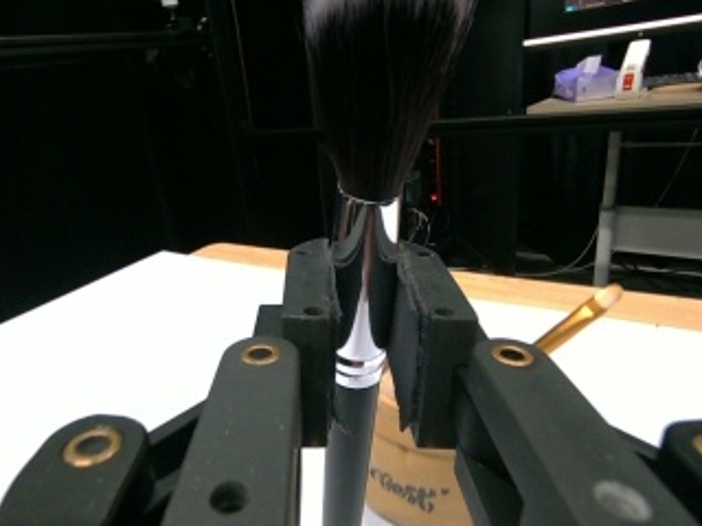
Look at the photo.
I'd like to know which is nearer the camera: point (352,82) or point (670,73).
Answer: Point (352,82).
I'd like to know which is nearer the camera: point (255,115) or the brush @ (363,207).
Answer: The brush @ (363,207).
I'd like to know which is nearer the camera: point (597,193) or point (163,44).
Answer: Point (163,44).
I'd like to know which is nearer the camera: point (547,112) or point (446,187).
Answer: Point (547,112).
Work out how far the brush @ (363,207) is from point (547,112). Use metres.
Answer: 1.13 m.
